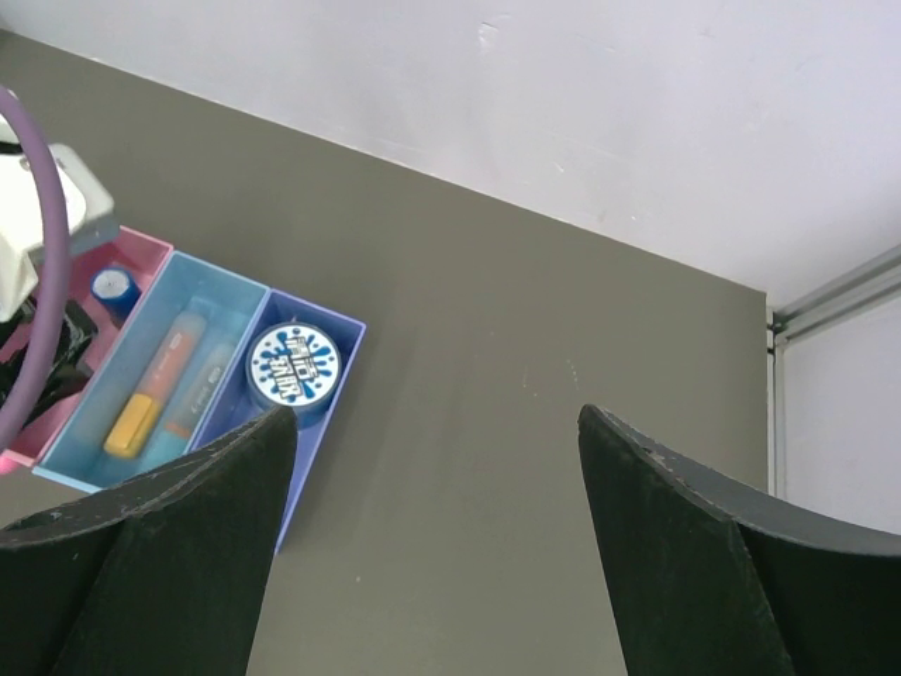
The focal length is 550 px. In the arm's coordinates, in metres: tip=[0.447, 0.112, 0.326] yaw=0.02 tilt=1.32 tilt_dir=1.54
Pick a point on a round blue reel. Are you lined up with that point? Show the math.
Round blue reel: at (296, 371)
Where the gripper would land, going straight down: (353, 535)
Gap right in the picture ≈ -0.052 m
Gap up in the picture ≈ 0.098 m
Picture right, in the arm's axes = (cos(yaw), sin(yaw)) = (cos(0.02), sin(0.02)) = (1.000, 0.020)
Picture up, in the arm's axes = (-sin(yaw), cos(yaw)) = (-0.020, 1.000)
Move = gap right · picture right + gap up · picture up = -0.052 · (1.000, 0.020) + 0.098 · (-0.020, 1.000) = (-0.054, 0.097) m
Goal = tip + move = (0.447, 0.112) + (-0.054, 0.097) = (0.393, 0.209) m
Distance to move = √((-0.054)² + 0.097²) = 0.111 m
Lined up (within 0.02 m)? 0.111 ≥ 0.02, so no
